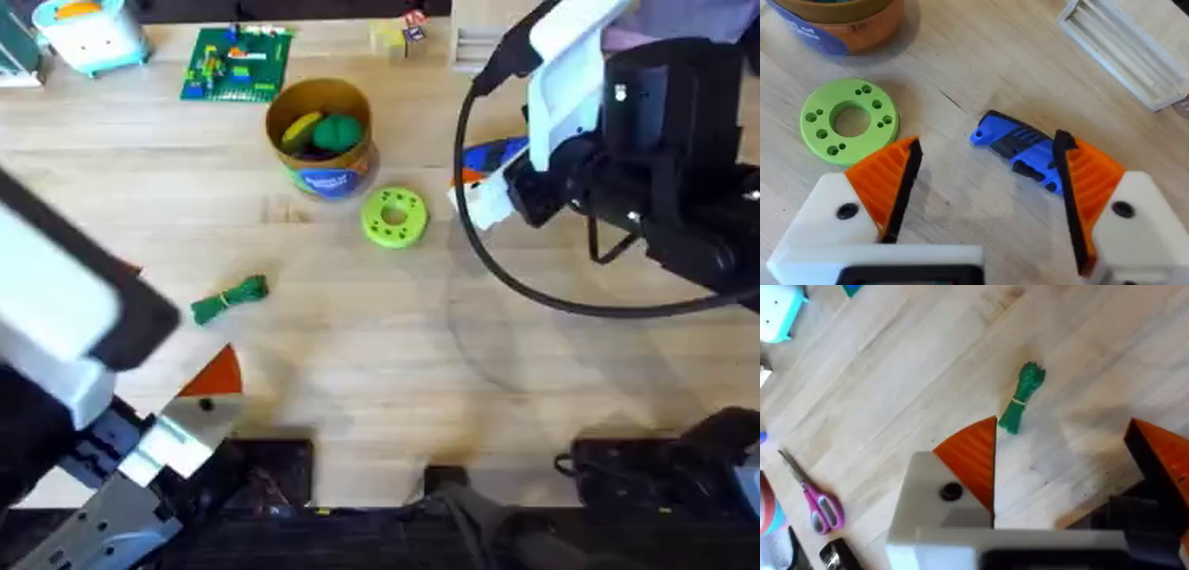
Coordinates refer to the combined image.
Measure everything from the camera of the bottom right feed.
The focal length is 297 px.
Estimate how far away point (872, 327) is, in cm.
53.9
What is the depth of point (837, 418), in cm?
55.0
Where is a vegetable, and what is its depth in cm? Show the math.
Location: (1019, 399)
Endpoints: (1005, 429), (1037, 365)
Span in the image = √((1037 − 1005)² + (429 − 365)²) = 72 px
True span ≈ 9.5 cm
Distance = focal length × true span / span in the image = 297 × 9.5 / 72 = 39.2 cm
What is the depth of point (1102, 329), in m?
0.38
